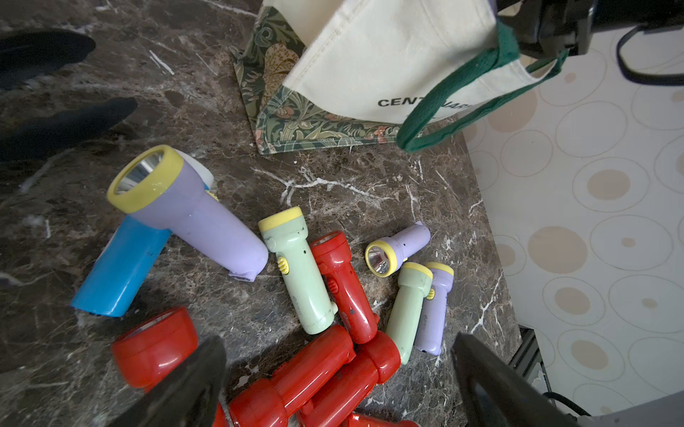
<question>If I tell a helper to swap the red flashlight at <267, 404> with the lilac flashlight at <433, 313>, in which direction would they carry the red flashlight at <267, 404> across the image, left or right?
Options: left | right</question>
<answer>right</answer>
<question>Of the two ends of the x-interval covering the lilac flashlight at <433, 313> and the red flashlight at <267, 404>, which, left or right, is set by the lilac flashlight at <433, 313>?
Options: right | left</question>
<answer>right</answer>
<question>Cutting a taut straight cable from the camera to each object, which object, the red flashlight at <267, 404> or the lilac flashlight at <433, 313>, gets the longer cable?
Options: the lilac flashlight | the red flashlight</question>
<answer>the lilac flashlight</answer>
